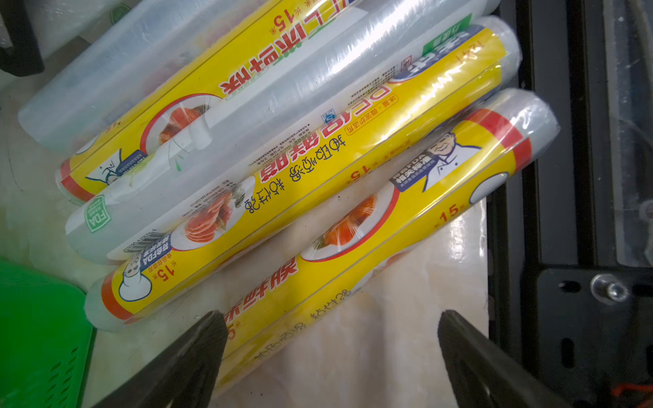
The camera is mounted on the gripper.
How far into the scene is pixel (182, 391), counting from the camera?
7.4 centimetres.
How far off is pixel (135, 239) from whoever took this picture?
15.1 centimetres.
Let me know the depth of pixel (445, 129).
15.2 centimetres.
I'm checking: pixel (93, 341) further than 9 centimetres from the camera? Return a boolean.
True
